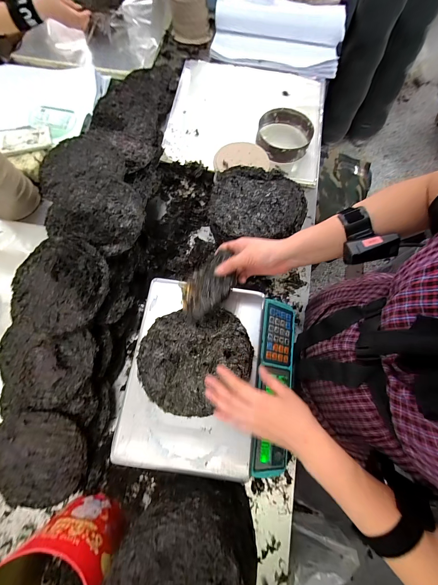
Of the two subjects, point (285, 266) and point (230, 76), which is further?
point (230, 76)

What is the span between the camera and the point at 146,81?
868mm

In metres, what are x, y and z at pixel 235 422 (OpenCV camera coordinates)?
(0.023, 0.185, 0.359)

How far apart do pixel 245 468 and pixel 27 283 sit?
0.559 metres

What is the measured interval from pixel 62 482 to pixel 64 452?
2.60 inches

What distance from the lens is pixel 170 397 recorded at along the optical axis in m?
0.432

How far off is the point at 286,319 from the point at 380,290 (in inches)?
8.05

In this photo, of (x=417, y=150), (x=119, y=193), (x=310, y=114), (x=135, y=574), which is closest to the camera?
(x=135, y=574)

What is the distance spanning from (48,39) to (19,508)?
154.7 cm

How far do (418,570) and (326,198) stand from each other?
3.324 feet

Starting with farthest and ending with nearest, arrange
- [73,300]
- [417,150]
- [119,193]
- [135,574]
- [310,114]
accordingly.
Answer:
[417,150], [310,114], [119,193], [73,300], [135,574]

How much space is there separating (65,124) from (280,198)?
2.393 ft

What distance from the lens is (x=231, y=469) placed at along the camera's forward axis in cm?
40.9

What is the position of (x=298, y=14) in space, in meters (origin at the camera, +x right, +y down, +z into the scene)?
(0.332, -1.155, 1.045)

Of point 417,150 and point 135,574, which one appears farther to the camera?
point 417,150

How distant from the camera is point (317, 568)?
0.489 meters

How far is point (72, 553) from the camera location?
14.61 inches

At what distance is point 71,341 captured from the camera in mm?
527

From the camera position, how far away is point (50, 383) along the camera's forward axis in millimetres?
504

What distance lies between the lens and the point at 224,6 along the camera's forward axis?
93.5cm

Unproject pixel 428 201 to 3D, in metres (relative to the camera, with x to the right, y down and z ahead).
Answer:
(0.289, -0.126, 0.347)

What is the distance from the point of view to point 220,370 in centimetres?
38.3

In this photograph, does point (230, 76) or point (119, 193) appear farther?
point (230, 76)
